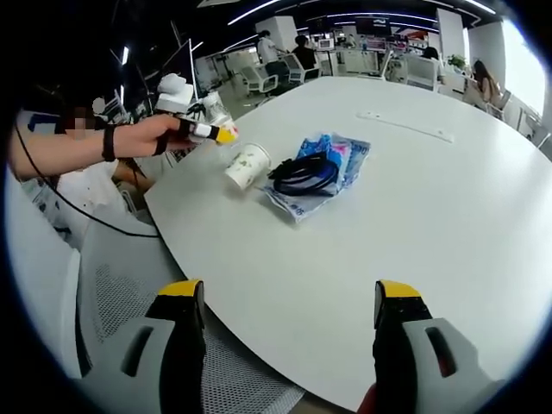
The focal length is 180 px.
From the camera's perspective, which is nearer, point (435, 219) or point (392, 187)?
point (435, 219)

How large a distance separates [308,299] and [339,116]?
1.605 ft

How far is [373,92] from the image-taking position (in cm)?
60.7

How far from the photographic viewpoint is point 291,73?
255.7cm

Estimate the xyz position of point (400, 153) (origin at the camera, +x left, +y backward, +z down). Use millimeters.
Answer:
(-245, -319, -102)

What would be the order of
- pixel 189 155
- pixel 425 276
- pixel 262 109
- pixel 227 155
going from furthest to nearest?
pixel 262 109 → pixel 189 155 → pixel 227 155 → pixel 425 276

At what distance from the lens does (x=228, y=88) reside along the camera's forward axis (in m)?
4.443

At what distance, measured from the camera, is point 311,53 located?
220.1cm

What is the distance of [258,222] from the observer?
28.8cm

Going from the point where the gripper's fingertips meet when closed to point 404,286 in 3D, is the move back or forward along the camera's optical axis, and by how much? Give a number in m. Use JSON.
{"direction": "back", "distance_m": 0.046}

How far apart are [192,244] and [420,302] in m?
0.323

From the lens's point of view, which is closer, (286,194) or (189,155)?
(286,194)

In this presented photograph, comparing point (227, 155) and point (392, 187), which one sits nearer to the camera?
point (392, 187)

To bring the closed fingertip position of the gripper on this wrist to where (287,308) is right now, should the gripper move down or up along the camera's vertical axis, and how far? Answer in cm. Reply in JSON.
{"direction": "down", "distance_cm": 7.0}

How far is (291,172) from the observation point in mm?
327

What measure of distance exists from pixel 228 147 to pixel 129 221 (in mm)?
344

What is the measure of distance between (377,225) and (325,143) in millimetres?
178

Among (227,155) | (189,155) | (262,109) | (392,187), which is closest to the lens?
(392,187)

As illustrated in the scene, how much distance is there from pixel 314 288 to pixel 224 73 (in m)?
6.077

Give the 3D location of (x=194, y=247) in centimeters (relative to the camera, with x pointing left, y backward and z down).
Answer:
(15.6, -28.1, 8.1)

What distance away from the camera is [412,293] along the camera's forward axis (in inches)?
2.89

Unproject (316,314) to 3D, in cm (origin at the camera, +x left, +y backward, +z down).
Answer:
(-3.6, -17.4, 12.7)

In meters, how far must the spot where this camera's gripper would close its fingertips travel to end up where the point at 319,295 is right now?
0.087

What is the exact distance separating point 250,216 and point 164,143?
0.740ft

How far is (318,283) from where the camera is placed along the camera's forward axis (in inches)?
7.87

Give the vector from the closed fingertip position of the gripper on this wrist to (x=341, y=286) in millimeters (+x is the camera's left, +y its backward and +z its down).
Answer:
(-55, -63, 45)

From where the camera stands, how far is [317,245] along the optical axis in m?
0.236
